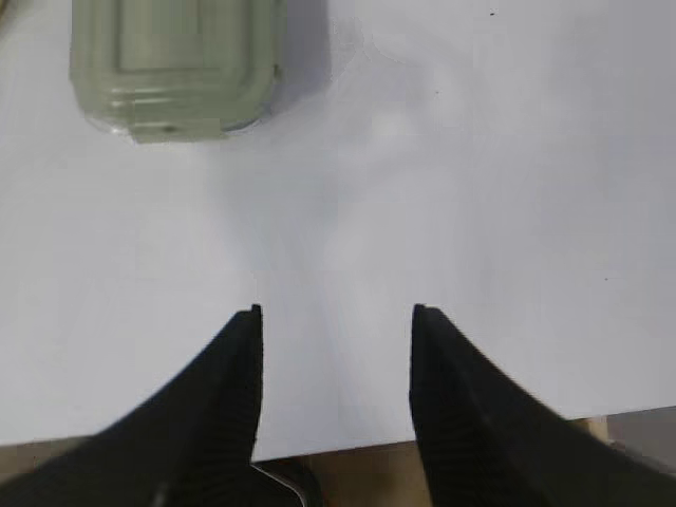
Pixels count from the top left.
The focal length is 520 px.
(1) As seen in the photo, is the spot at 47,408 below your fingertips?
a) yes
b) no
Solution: a
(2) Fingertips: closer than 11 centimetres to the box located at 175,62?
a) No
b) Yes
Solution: a
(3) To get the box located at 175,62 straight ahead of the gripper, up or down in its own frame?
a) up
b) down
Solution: a
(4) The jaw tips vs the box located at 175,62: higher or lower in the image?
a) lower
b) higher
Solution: a
